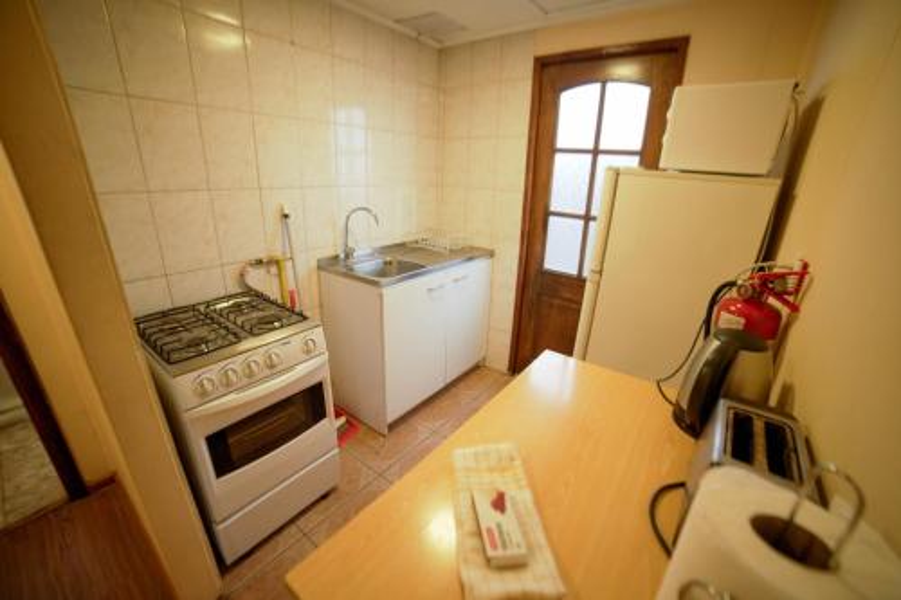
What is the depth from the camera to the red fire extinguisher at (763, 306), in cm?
100.5
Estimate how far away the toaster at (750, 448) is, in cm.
64.3
